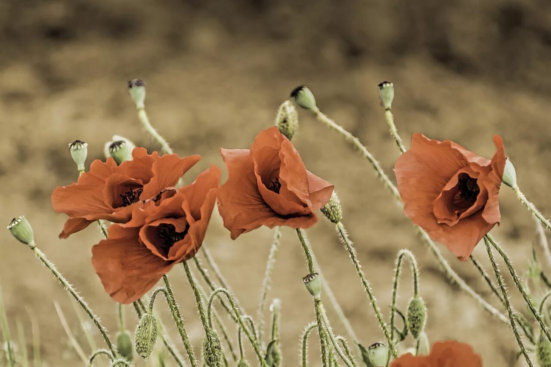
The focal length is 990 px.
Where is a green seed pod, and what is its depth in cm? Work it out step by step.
Location: (146, 335)
Endpoints: (143, 358), (148, 313)
Apparent span = sqrt((148 - 143)^2 + (358 - 313)^2) = 45 px
Physical span ≈ 2.2 cm
Depth = focal length * physical span / apparent span = 990 * 2.2 / 45 = 48.4 cm
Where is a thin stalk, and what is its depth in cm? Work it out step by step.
Location: (507, 302)
Endpoints: (485, 235), (529, 366)
Apparent span = sqrt((529 - 485)^2 + (366 - 235)^2) = 138 px
Physical span ≈ 6.4 cm
Depth = focal length * physical span / apparent span = 990 * 6.4 / 138 = 45.9 cm
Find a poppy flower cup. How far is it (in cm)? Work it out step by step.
Location: (117, 187)
Endpoints: (57, 211), (198, 155)
Apparent span = sqrt((198 - 57)^2 + (211 - 155)^2) = 152 px
Physical span ≈ 7.1 cm
Depth = focal length * physical span / apparent span = 990 * 7.1 / 152 = 46.2 cm
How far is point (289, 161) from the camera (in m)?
0.45
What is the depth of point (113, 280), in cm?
43.7
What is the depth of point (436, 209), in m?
0.45
